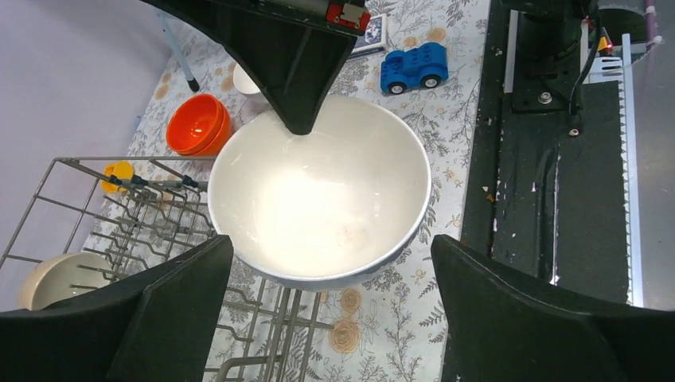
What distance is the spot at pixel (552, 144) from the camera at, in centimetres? 38.6 centimetres
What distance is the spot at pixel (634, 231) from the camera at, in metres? 0.326 metres
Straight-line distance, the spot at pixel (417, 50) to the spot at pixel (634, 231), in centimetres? 32.4 centimetres
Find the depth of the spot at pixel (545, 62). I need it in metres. 0.417 metres
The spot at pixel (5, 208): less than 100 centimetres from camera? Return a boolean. True
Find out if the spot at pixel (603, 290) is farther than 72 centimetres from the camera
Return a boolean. False
